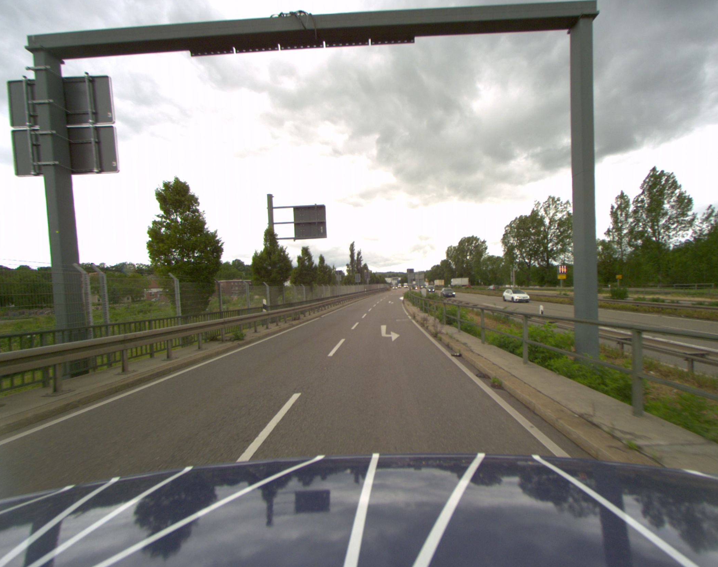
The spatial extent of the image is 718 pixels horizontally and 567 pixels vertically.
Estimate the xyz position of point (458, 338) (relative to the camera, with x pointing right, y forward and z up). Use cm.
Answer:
(343, 1047, -191)

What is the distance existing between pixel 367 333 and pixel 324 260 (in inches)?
895

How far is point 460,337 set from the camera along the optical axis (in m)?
10.6

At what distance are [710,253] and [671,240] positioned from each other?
5331mm

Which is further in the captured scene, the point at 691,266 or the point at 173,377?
the point at 691,266

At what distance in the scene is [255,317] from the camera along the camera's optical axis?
42.6 ft

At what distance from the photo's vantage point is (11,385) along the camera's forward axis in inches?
180

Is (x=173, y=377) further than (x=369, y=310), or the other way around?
(x=369, y=310)

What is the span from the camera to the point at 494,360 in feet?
23.1

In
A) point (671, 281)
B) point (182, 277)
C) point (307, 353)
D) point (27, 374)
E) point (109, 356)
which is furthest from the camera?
point (671, 281)

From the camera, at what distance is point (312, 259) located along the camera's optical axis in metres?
27.0

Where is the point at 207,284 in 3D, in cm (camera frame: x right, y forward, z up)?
(-539, 1148, -7)

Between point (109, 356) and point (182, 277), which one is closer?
point (109, 356)

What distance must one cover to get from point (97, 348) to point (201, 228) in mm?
6027

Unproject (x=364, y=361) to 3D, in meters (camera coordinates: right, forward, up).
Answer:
(0.16, 7.80, -1.99)

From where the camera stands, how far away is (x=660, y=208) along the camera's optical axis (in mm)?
44702

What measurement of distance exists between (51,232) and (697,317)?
2824 centimetres

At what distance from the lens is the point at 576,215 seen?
6297 millimetres

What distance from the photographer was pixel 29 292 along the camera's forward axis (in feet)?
19.4

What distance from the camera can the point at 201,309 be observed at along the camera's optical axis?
11.4 metres

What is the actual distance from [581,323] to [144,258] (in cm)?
1209

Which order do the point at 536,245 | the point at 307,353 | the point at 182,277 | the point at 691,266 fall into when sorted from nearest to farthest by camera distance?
1. the point at 307,353
2. the point at 182,277
3. the point at 691,266
4. the point at 536,245

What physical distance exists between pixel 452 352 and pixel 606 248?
6550cm
